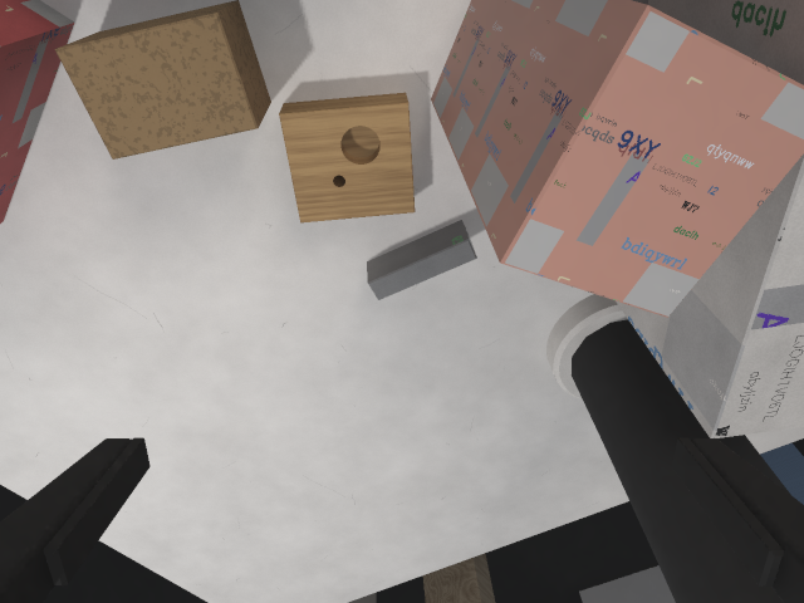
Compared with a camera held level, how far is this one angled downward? 55 degrees
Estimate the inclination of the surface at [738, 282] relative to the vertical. 0 degrees
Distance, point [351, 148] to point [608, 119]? 7.0 inches
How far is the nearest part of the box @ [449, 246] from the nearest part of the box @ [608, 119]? 2.2 inches
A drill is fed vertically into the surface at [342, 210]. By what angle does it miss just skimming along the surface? 90 degrees
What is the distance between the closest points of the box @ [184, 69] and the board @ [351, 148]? 0.2 inches
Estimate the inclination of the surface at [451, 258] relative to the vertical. 90 degrees
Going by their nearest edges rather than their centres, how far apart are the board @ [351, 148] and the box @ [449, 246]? 1.0 inches
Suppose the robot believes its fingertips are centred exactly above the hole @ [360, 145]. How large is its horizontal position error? 0.6 inches
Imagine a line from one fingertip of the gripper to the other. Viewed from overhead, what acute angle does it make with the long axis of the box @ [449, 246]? 25 degrees
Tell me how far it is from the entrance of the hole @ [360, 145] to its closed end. 0.4 inches
